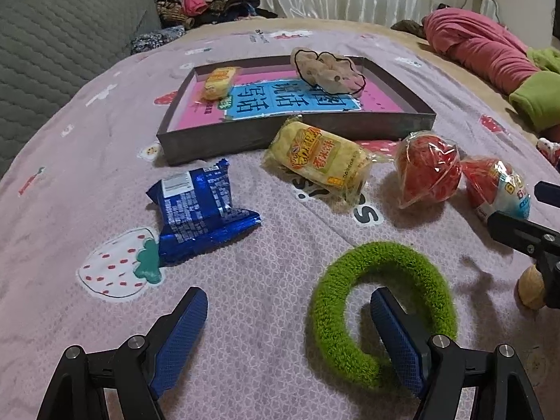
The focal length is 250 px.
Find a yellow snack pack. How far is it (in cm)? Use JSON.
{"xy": [325, 158], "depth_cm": 17.6}
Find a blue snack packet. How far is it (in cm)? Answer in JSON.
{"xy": [200, 218], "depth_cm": 14.6}
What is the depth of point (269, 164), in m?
0.218
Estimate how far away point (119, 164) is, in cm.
22.1
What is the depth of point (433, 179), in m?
0.140
